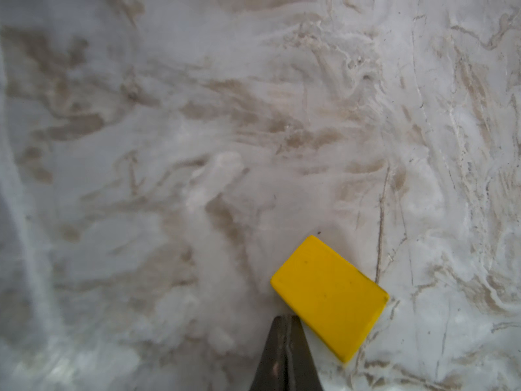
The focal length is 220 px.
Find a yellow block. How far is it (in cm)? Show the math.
Position in the image: (337, 300)
Opposite edges: (306, 323), (355, 268)
Size in the image = sqrt((355 - 306)^2 + (323 - 268)^2) = 74 px
Physical size: about 2.8 cm
Depth = focal length * physical size / size in the image = 220 * 2.8 / 74 = 8.3 cm
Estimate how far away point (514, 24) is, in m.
0.19
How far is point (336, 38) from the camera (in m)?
0.12
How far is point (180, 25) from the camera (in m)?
0.09
